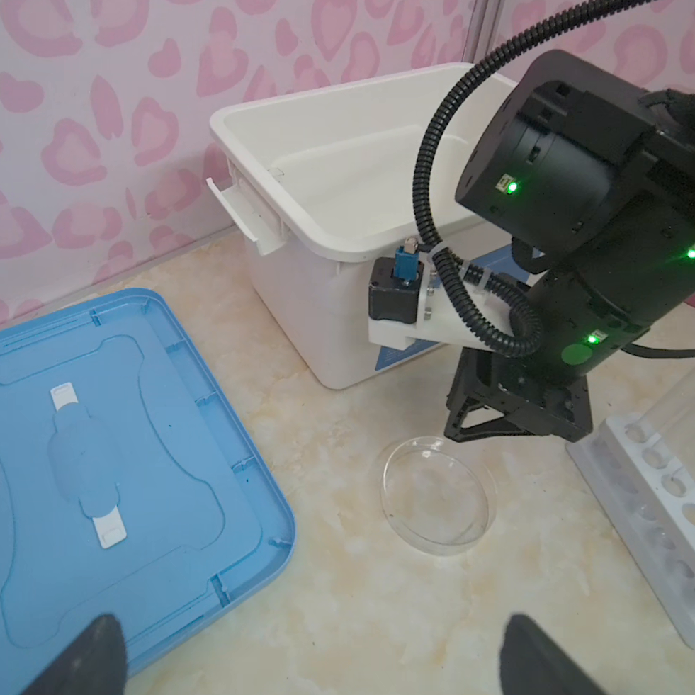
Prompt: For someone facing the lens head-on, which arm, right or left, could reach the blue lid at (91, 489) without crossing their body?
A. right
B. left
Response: A

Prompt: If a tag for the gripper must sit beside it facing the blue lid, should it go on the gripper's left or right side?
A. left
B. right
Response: A

